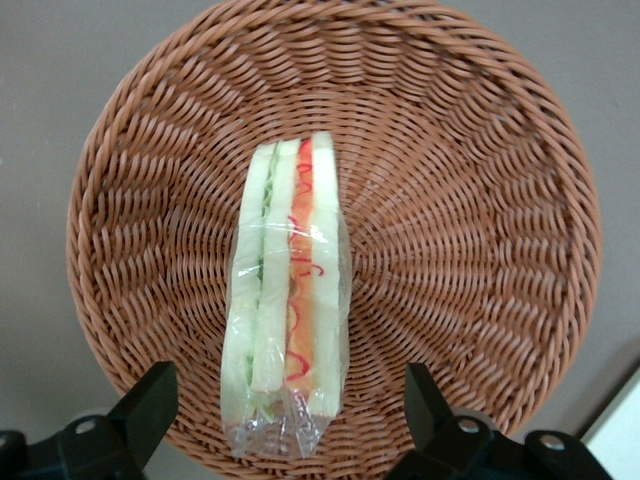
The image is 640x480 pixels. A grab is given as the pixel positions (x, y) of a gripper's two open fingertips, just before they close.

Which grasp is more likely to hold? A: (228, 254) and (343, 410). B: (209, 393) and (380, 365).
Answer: B

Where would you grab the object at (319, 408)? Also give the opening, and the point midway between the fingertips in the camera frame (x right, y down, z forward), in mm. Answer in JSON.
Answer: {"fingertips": [[192, 345], [388, 325]], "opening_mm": 88, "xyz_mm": [-15, 40, 171]}

